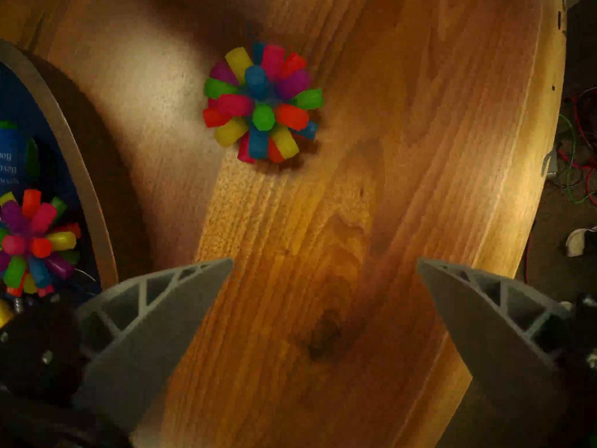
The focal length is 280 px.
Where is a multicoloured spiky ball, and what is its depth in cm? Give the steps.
Location: (260, 100)
Endpoints: (260, 159), (266, 44)
Apparent size = √((266 − 260)² + (159 − 44)²) = 115 px
True size ≈ 6.6 cm
Depth = focal length × true size / apparent size = 280 × 6.6 / 115 = 16.1 cm
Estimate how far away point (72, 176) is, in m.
0.158
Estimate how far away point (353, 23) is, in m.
0.215
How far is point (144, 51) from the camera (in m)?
0.205
